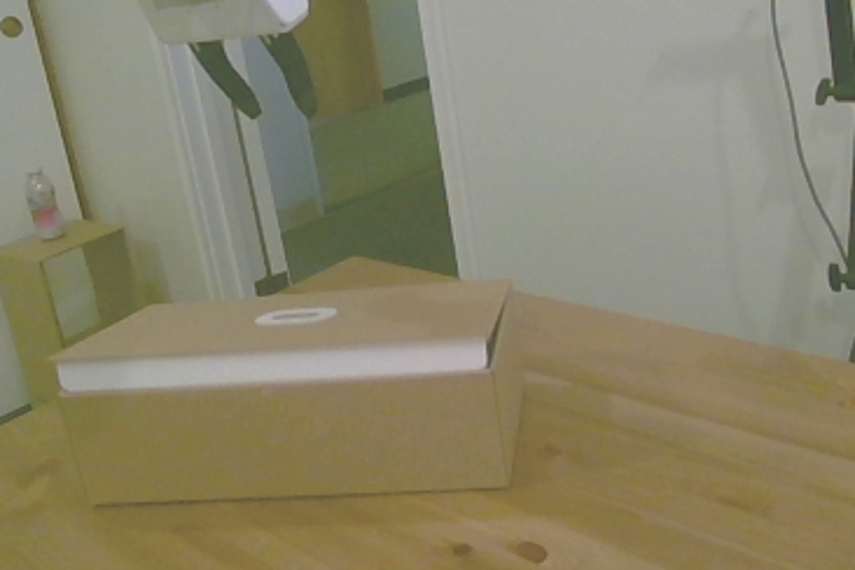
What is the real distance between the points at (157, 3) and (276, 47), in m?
0.14
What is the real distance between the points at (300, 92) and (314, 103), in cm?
2.3
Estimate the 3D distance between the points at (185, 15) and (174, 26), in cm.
3.1
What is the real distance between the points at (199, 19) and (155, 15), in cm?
6.5
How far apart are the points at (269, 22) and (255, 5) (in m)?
0.02
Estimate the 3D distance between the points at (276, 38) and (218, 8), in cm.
6.1
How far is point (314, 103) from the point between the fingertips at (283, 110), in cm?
4.9
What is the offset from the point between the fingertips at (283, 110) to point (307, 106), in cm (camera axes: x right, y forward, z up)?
3.1, -3.9, 0.3
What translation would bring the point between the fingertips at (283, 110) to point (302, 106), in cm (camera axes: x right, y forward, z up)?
2.8, -4.3, 0.2
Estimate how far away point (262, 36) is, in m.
0.84
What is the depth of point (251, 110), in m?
0.94
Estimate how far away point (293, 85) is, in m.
0.86
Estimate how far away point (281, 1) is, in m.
0.80
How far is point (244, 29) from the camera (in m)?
0.84
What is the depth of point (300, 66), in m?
0.87
